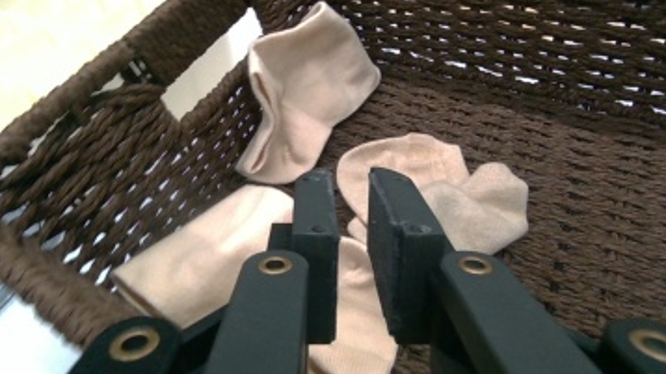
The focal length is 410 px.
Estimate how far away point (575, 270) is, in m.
0.196
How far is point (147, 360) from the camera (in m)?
0.055
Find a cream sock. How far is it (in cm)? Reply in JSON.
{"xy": [177, 280], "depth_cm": 18.2}
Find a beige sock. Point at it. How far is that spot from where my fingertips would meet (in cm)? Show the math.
Where the fingertips would meet: pixel (348, 211), depth: about 11.2 cm
Beige sock: pixel (313, 73), depth: about 25.3 cm
Ahead = object depth - fingertip depth = 25.3 - 11.2 = 14.1 cm
Right of the fingertips: about -1.1 cm
Down from the fingertips: about -7.6 cm
Total distance = sqrt(ahead^2 + right^2 + down^2) = sqrt(14.1^2 + (-1.1)^2 + (-7.6)^2) = 16.1 cm
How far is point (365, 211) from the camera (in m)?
0.222
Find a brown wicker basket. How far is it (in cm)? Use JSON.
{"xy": [540, 54], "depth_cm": 25.2}
